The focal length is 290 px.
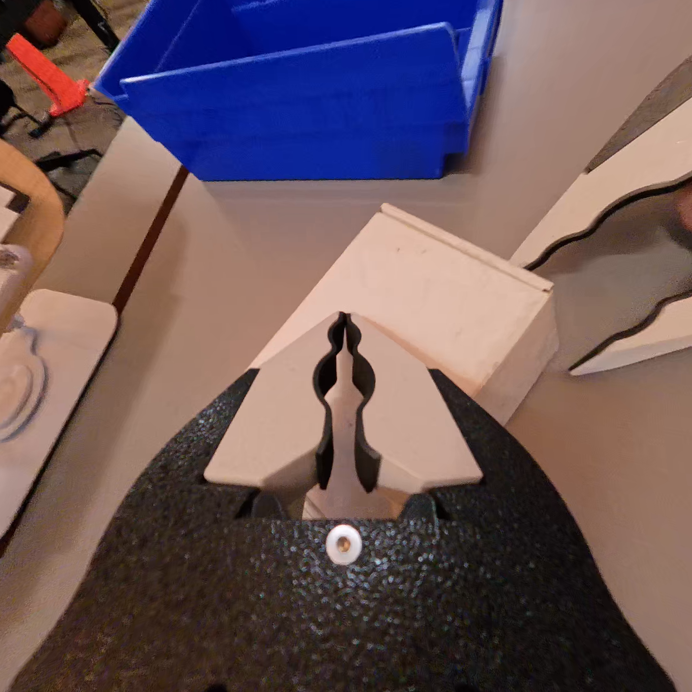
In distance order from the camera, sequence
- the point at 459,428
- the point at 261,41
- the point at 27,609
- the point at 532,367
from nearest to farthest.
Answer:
the point at 459,428, the point at 532,367, the point at 27,609, the point at 261,41

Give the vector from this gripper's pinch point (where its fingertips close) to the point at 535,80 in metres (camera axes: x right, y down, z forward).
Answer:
(0.161, -0.211, 0.094)

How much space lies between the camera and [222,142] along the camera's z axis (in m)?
0.26

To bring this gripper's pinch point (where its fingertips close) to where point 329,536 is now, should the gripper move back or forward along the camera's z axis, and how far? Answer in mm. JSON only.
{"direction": "back", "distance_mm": 101}

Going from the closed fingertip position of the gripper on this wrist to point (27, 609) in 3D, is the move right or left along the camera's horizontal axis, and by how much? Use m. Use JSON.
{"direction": "left", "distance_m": 0.232}

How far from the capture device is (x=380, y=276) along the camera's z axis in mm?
163

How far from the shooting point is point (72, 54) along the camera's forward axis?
2687 millimetres

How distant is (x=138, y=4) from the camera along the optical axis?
2658 millimetres

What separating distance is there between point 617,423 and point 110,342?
39.8 cm

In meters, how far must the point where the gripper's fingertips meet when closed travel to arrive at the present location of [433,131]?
0.15

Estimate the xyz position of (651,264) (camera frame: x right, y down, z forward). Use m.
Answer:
(0.186, -0.050, 0.177)

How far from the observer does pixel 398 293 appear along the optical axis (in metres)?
0.16

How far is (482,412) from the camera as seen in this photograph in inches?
3.20

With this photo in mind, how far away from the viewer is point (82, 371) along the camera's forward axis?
27.3 centimetres

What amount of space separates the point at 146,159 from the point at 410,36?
1.232 feet

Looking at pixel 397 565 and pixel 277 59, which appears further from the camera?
pixel 277 59

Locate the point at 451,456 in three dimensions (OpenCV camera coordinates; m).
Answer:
(0.025, 0.026, 0.069)

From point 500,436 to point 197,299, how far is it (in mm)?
273

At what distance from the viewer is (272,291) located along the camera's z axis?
0.25 m

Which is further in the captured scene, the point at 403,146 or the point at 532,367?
the point at 403,146

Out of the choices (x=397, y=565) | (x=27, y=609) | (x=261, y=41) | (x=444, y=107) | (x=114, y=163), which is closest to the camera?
(x=397, y=565)

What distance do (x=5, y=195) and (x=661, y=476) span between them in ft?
1.36

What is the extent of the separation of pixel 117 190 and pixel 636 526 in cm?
56.5

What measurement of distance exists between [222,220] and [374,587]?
328 mm

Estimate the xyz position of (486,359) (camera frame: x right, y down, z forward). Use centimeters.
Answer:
(6.4, 0.6, 13.3)

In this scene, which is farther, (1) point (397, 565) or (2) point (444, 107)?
(2) point (444, 107)

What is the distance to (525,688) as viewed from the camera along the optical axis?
0.120 feet
